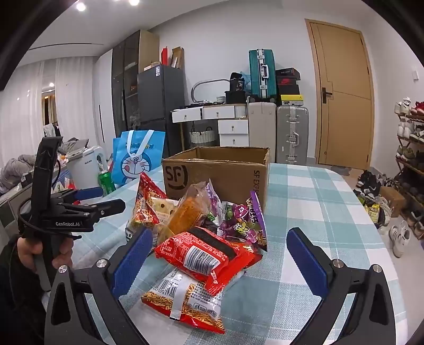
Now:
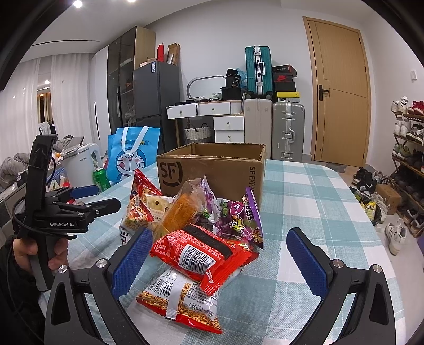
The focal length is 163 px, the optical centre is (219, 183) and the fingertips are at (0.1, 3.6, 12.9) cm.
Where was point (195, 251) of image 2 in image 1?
[200, 253]
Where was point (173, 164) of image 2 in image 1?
[179, 168]
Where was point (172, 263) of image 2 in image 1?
[177, 264]
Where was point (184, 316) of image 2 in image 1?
[188, 316]
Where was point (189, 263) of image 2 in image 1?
[194, 264]
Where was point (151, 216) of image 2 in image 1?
[157, 219]
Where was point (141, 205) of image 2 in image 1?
[146, 208]
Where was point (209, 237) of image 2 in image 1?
[213, 239]
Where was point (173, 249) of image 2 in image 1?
[179, 250]
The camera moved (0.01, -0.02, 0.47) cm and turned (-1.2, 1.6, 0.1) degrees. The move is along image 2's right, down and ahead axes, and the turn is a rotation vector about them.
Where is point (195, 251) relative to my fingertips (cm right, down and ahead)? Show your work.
In image 1: (200, 253)
Lens distortion: small
Without the rotation = (200, 253) rotated by (1.2, -1.6, -0.1) degrees = (196, 249)
Shift in y = 249 - 251 = -2 px, too small to triangulate
Depth by eye ≈ 12.7 cm
Right of the camera ≈ -2.0 cm
Down from the camera ≈ 5.7 cm
Offset = (right, down, depth) - fingertips = (-2.0, 5.7, 12.7) - (0.1, 3.6, 12.9) = (-2.1, 2.1, -0.2) cm
Between the fingers? no
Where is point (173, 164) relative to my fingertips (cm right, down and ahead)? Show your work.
In image 1: (179, 168)
Lens distortion: small
Without the rotation = (179, 168) rotated by (1.2, -1.6, -0.1) degrees = (174, 165)
Shift in x = 174 - 173 = 1 px, too small to triangulate
Depth by eye ≈ 29.6 cm
Right of the camera ≈ -8.6 cm
Down from the camera ≈ -3.5 cm
Offset = (right, down, depth) - fingertips = (-8.6, -3.5, 29.6) - (0.1, 3.6, 12.9) = (-8.7, -7.1, 16.7) cm
Between the fingers? no
